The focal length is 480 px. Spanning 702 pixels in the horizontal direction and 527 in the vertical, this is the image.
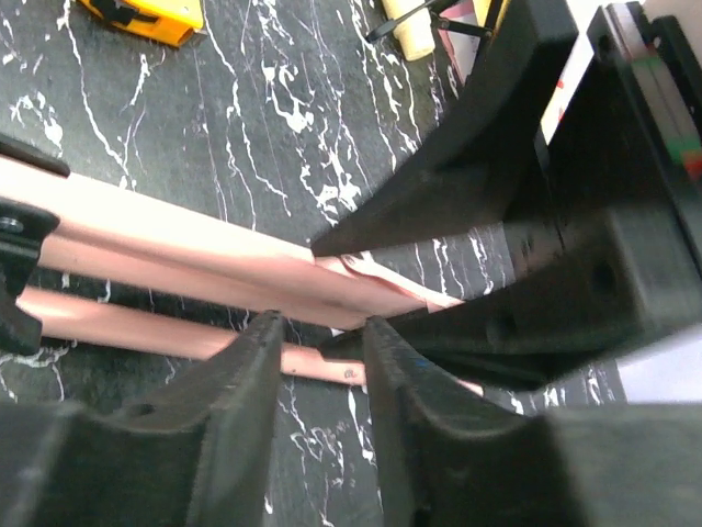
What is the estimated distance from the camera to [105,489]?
4.3cm

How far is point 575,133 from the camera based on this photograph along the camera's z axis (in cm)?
12.9

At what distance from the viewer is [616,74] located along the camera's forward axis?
0.109 m

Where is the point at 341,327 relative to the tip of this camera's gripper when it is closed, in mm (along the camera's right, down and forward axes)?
(5, 8, 53)

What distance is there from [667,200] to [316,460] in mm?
181

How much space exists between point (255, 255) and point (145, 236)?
36 mm

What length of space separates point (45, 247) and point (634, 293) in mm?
140

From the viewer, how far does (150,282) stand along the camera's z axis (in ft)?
0.484

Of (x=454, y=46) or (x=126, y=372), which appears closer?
(x=126, y=372)

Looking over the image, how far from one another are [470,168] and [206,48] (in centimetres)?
15.8

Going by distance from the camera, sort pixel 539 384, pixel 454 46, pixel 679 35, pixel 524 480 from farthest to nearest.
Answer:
pixel 454 46, pixel 539 384, pixel 679 35, pixel 524 480

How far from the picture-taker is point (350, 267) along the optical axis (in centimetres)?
18.4

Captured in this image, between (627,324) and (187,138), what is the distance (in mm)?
187

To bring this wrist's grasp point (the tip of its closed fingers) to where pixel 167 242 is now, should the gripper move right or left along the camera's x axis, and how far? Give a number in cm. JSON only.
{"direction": "left", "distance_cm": 4.4}

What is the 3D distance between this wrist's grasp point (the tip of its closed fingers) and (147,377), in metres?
0.073

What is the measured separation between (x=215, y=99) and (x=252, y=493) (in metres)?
0.188

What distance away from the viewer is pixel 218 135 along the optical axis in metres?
0.226

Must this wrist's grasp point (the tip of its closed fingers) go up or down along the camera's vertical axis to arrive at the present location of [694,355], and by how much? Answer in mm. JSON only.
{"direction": "down", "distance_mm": 97}

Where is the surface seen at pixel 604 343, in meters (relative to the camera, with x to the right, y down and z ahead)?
(0.057, 0.018, 0.109)

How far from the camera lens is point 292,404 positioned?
0.218 metres

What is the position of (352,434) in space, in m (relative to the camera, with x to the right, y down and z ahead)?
(0.001, 0.087, 0.243)

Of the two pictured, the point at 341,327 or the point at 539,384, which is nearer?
the point at 539,384

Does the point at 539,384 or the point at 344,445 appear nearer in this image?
the point at 539,384

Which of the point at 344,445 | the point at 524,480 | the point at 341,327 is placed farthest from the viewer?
the point at 344,445

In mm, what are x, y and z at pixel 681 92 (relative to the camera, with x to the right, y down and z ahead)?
(70, -36, 104)

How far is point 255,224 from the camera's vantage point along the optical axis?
0.229 metres

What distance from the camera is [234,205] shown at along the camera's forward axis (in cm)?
22.2
